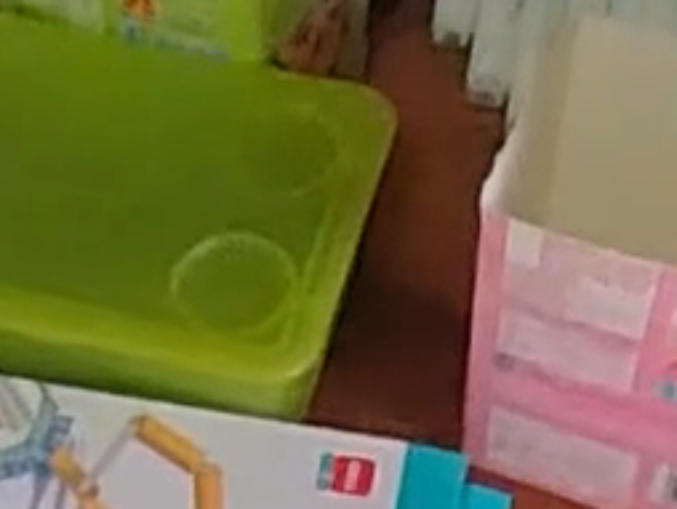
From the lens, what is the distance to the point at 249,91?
0.50 metres

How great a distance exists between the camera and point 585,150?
444 millimetres

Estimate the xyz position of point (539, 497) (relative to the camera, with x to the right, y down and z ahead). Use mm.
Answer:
(59, 72, 509)

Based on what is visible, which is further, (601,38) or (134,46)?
(134,46)

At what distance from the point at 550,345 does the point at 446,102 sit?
169 mm

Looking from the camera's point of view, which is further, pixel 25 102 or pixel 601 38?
pixel 25 102

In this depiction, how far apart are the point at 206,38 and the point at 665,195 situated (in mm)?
148

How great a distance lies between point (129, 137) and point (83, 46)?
0.04 m

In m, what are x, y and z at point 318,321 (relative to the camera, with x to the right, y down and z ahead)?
(-0.005, 0.018, 0.456)

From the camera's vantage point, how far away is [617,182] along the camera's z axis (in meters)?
0.44

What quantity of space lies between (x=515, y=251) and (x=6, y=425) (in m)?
0.16

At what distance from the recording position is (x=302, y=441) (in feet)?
1.55

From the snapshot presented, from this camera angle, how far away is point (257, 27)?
1.645ft

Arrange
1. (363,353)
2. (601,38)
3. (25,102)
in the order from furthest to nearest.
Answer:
(363,353) → (25,102) → (601,38)

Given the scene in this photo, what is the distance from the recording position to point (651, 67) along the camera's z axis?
1.450 ft

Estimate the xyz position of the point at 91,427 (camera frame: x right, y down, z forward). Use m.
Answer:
(-0.069, 0.049, 0.478)

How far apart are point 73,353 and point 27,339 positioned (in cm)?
1.3

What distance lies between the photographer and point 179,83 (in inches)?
19.94

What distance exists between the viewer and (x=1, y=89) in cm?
51.1

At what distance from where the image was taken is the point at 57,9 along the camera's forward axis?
1.728ft

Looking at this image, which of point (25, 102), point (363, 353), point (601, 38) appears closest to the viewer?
point (601, 38)

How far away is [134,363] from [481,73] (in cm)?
19.9
